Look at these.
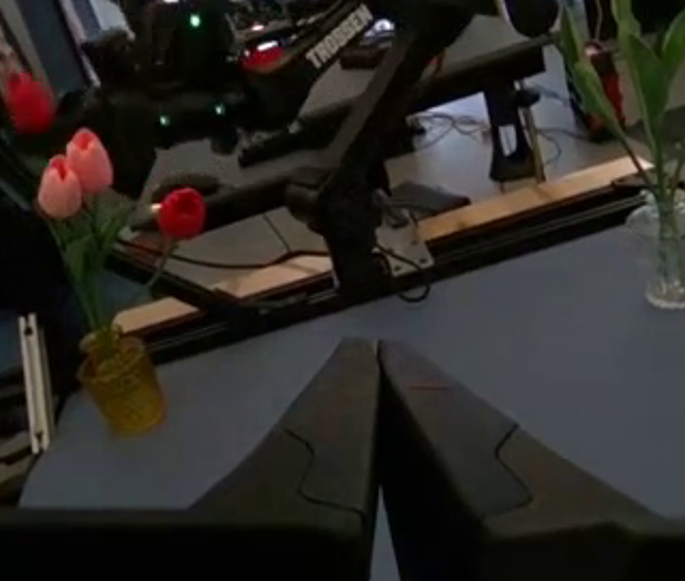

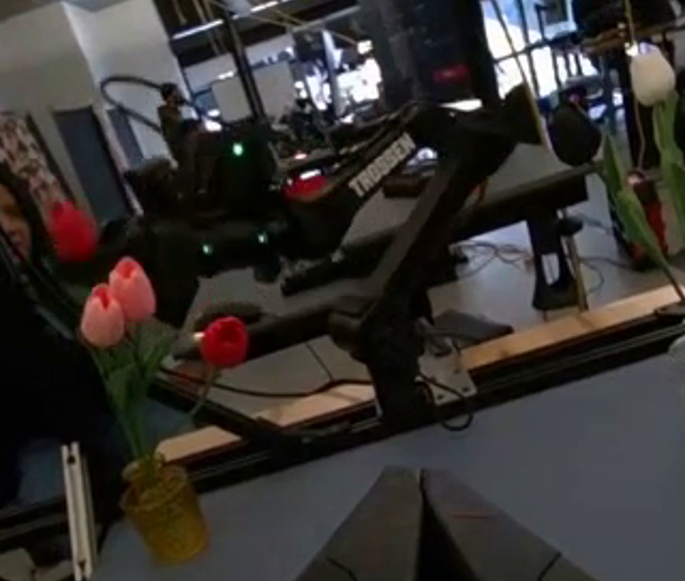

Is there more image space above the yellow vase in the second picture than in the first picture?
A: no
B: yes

B

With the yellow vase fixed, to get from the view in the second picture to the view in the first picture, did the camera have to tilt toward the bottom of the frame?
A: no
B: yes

B

